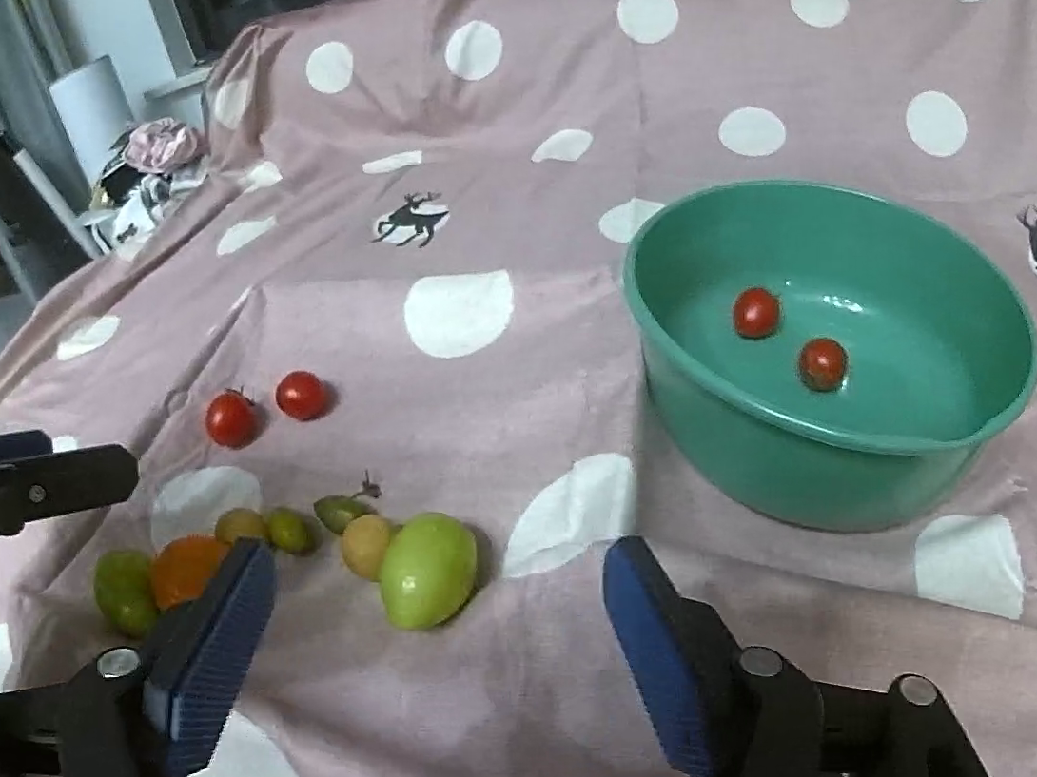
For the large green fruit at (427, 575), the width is 3.6 centimeters.
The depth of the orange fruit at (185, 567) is 22.6 centimeters.
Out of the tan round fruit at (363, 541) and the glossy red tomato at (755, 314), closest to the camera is the tan round fruit.
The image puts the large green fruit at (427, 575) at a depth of 21.1 centimeters.
